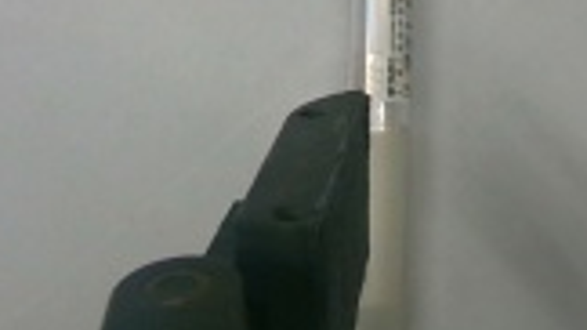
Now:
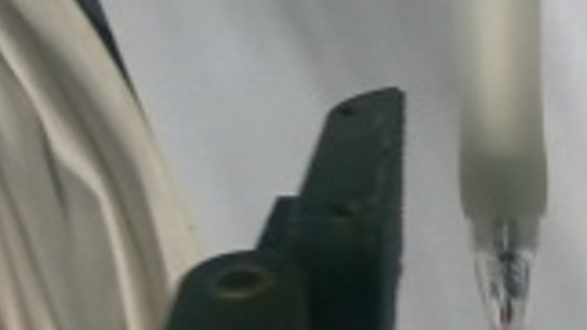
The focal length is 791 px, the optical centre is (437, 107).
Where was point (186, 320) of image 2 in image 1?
on the gripper
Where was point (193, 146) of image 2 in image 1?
out of view
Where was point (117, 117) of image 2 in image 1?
out of view
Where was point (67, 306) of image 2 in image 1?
out of view
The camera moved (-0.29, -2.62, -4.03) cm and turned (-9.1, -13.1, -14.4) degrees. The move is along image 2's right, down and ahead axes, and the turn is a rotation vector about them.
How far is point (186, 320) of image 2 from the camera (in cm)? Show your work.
Same point in image 1: it moves with the camera, so can't triangulate
Depth by eye: about 6.4 cm
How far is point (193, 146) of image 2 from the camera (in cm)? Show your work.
Same point in image 1: out of view, so can't triangulate
Depth by eye: about 22.2 cm
